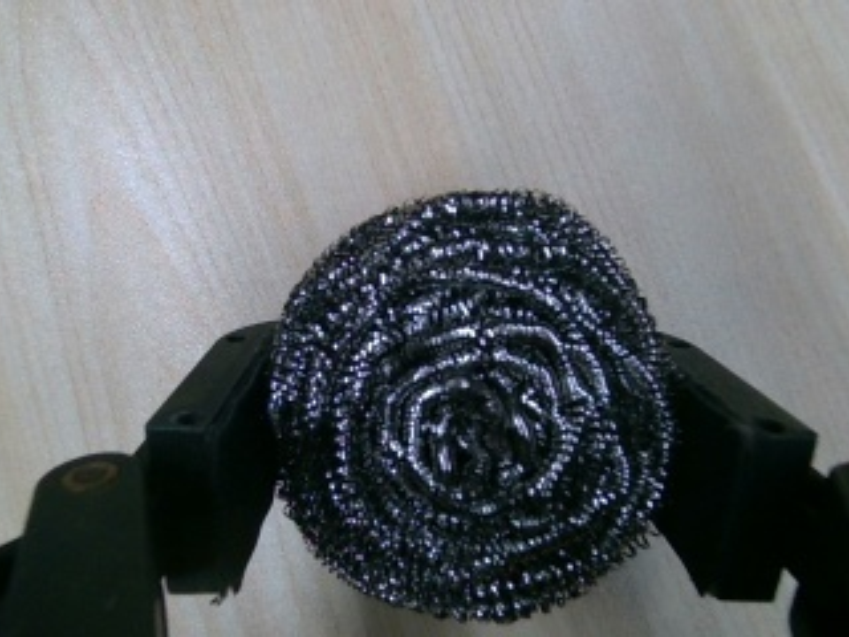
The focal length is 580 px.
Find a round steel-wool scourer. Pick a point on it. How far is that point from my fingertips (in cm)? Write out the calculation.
Where the fingertips would meet: at (437, 351), depth ≈ 11.2 cm
Round steel-wool scourer: at (473, 418), depth ≈ 6.9 cm
Forward = object depth − fingertip depth = 6.9 − 11.2 = -4.3 cm
Right of the fingertips ≈ 0.1 cm
Down from the fingertips ≈ 0.5 cm
Total distance = √(forward² + right² + down²) = √((-4.3)² + 0.1² + 0.5²) = 4.3 cm
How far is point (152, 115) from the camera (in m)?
0.12
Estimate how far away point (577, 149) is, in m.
0.11
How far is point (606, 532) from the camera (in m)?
0.07
